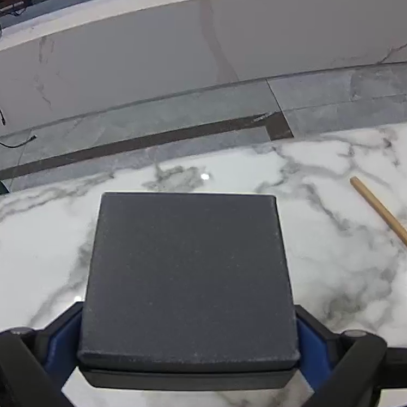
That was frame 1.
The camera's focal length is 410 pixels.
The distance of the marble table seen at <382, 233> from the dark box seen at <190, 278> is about 20.9 cm.
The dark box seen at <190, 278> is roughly 6.3 cm across.
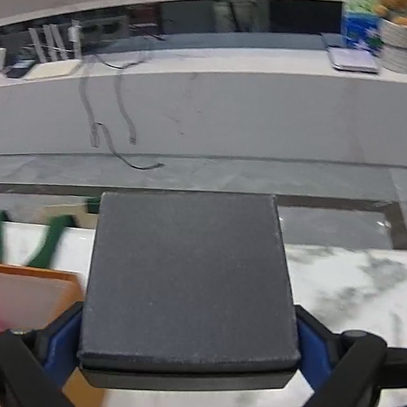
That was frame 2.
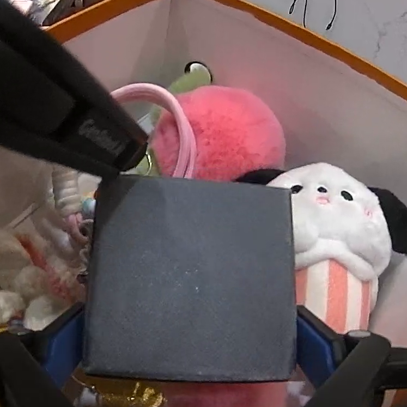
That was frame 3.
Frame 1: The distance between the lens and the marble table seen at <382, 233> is 27.9 cm.
